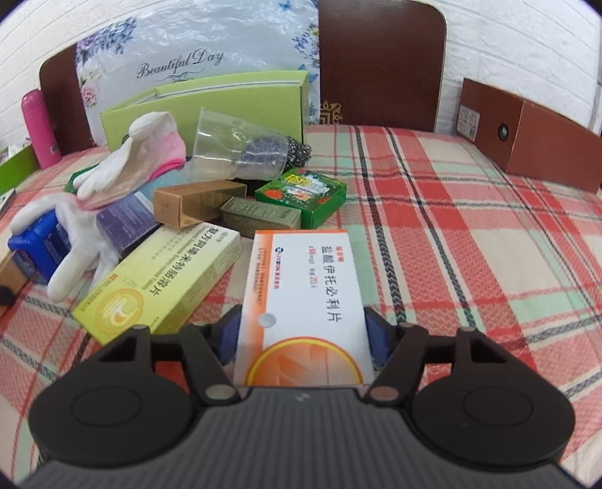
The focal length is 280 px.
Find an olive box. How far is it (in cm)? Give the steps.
Location: (260, 218)
Edge pixels: (220, 212), (299, 228)
Span in pixels = sqrt((299 - 220)**2 + (228 - 212)**2) = 81 px
Real span ~ 6.4 cm
Distance = focal length * real span / span in pixels = 280 * 6.4 / 81 = 22.1 cm
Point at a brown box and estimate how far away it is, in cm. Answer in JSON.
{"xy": [196, 203], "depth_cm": 19.3}
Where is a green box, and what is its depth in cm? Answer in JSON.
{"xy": [301, 196], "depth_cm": 23.3}
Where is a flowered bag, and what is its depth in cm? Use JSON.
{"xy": [181, 49], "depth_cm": 35.7}
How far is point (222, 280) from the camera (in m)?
0.187
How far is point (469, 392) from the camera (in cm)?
5.0
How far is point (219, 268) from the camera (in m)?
0.184
